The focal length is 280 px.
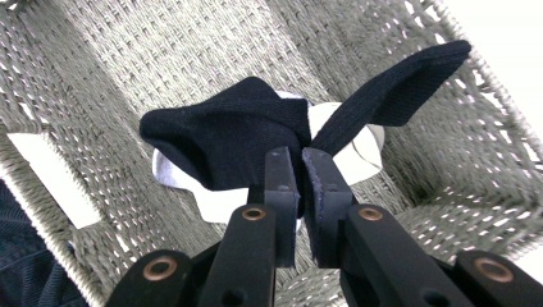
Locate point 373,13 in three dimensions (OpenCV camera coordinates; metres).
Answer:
(0.074, -0.101, 0.200)

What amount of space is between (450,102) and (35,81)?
12.94 inches

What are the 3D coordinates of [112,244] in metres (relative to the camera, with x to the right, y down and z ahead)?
(-0.116, 0.067, 0.202)

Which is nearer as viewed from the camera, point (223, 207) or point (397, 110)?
point (397, 110)

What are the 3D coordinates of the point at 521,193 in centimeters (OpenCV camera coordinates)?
(15.4, 2.5, 17.0)

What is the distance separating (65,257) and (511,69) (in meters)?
0.38

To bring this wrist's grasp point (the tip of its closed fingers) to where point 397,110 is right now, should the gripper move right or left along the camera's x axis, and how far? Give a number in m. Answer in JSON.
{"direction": "right", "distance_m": 0.063}

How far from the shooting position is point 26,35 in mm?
268

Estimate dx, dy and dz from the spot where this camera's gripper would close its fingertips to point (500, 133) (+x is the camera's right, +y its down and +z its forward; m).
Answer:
(0.123, -0.018, 0.046)

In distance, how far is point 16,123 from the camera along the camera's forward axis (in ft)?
0.63

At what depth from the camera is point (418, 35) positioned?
17.0 cm

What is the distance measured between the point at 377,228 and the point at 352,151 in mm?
188

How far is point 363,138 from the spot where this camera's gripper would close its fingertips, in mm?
152

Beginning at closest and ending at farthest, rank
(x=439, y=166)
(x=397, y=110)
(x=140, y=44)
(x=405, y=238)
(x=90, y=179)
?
(x=405, y=238)
(x=397, y=110)
(x=90, y=179)
(x=439, y=166)
(x=140, y=44)

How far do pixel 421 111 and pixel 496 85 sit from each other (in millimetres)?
79

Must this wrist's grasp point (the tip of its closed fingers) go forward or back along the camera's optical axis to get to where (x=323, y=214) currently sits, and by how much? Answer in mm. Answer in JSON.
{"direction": "back", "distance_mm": 35}

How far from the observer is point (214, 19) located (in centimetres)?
26.4

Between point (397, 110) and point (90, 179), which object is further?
point (90, 179)

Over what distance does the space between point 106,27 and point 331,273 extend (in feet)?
1.03

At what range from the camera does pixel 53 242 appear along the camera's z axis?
164mm

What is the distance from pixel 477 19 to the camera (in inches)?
9.91

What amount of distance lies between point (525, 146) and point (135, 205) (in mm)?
289

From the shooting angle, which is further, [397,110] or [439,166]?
[439,166]

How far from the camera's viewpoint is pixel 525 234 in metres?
0.15

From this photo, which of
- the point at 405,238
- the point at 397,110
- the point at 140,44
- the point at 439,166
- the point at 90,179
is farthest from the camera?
the point at 140,44

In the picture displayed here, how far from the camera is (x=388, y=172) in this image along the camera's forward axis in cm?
26.1

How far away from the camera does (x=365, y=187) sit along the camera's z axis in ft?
0.86
